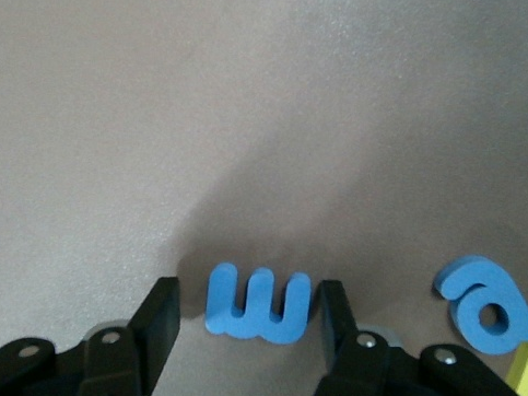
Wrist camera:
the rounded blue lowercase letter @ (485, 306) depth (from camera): 0.148 metres.
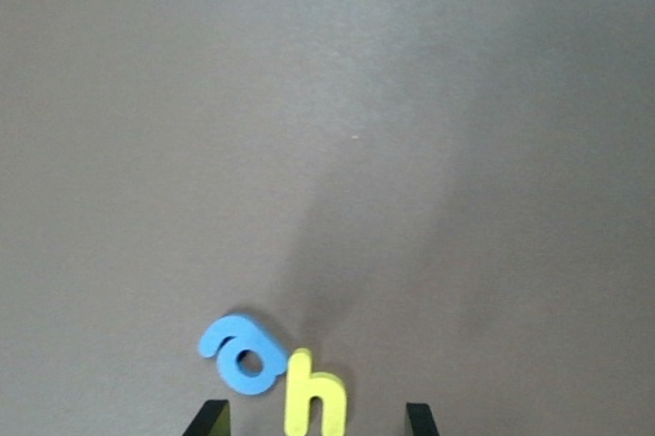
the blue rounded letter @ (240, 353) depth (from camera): 0.194 metres.
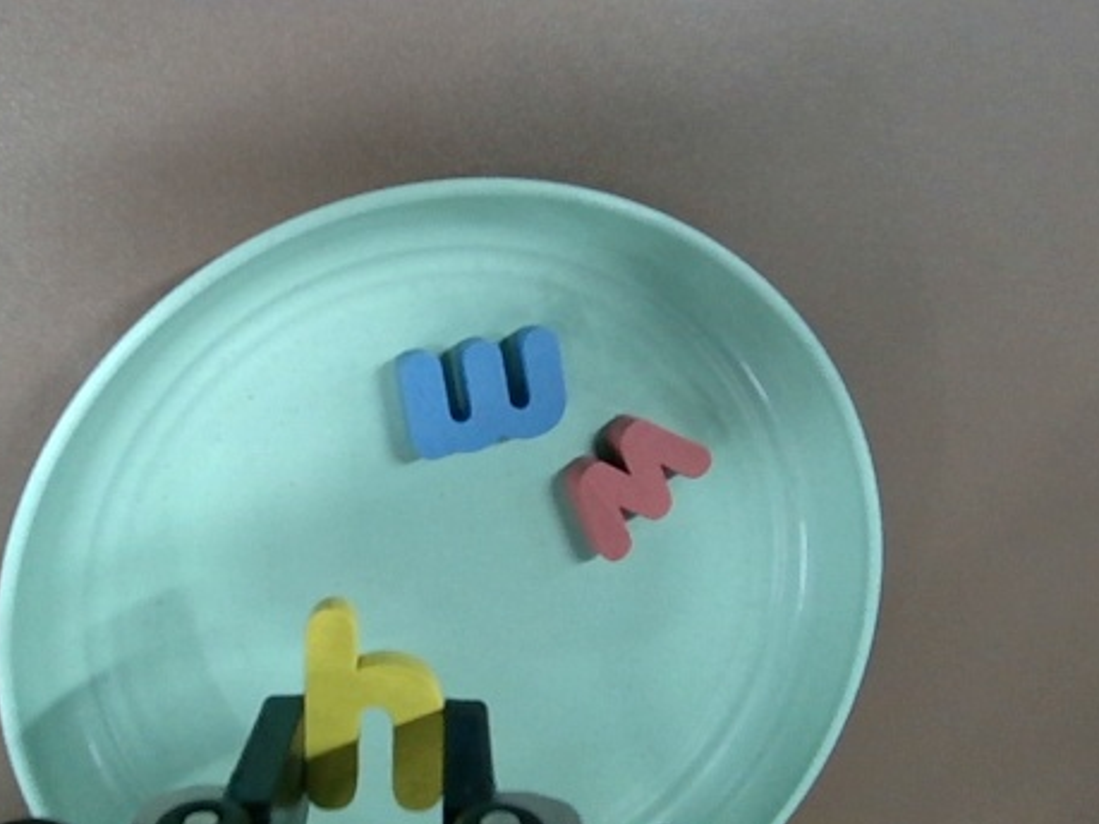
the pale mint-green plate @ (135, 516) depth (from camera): 0.203 metres.
